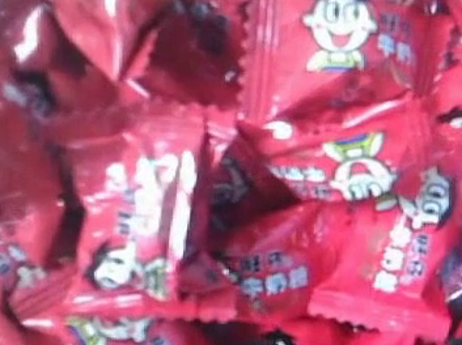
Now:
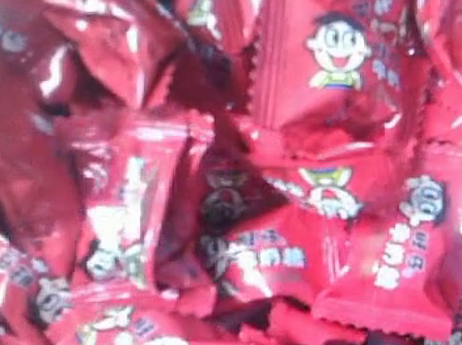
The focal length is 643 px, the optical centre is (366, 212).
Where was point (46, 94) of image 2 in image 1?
[21, 60]
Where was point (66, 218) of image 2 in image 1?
[40, 200]
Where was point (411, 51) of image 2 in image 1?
[432, 6]
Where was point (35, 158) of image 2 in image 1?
[5, 130]
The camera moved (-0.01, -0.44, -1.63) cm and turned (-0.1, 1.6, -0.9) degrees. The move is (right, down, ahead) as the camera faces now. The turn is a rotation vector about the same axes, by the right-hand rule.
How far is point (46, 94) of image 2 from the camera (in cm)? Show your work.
In image 1: (21, 60)
Lens distortion: too large to triangulate
Depth by eye ≈ 12.8 cm
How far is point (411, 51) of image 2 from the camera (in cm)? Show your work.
In image 1: (432, 6)
Lens distortion: small
Without the rotation = (432, 6) rotated by (0.1, -1.6, 0.9) degrees = (417, 6)
Parallax in y = 6 − 51 = -45 px
Pixels from centre = 6 − 212 = -206 px
Depth = (focal length × move down − pixels from centre × move ahead) / parallax = (643 × (-0.44) − (-206) × (-1.63)) / (-45) = (-282.92 − 335.78) / (-45) = -618.7 / (-45) = 13.7 cm
